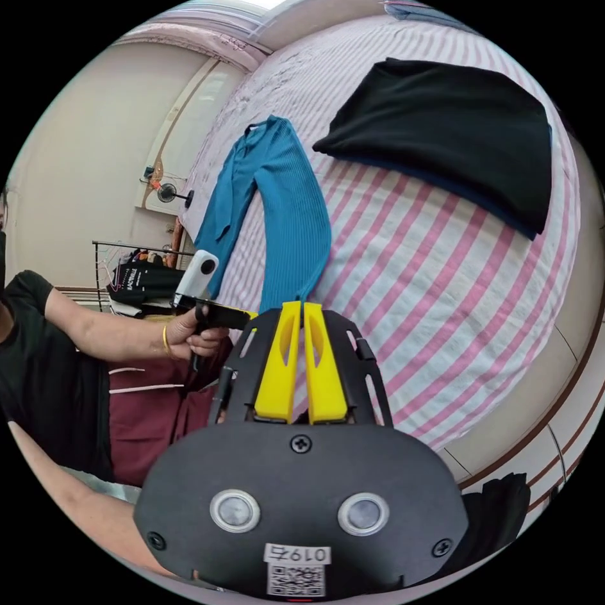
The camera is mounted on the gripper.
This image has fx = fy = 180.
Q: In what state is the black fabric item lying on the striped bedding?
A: The black fabric item is folded.
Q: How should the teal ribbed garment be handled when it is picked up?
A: It should be grasped gently by a fold or an edge and lifted slowly, so that the ribbed fabric is not stretched or snagged.
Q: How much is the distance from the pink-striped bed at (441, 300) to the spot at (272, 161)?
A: 64.9 cm
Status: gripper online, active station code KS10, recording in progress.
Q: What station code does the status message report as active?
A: The active station code is KS10.
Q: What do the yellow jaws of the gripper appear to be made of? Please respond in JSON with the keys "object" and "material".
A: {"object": "yellow gripper jaws", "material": "plastic"}
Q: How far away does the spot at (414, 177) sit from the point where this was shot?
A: 22.1 cm, roughly.
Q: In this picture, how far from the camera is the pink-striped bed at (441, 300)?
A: 20.2 cm or so.
